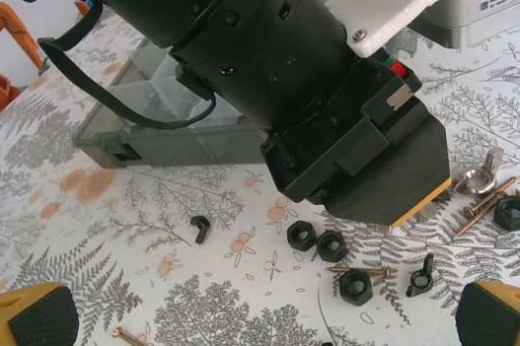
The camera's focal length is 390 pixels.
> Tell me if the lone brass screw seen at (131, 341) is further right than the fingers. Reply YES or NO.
NO
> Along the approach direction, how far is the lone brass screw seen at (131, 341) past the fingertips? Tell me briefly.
Around 0.111 m forward.
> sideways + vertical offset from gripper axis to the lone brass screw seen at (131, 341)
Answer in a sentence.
The gripper should go 0.091 m left and 0.153 m down.
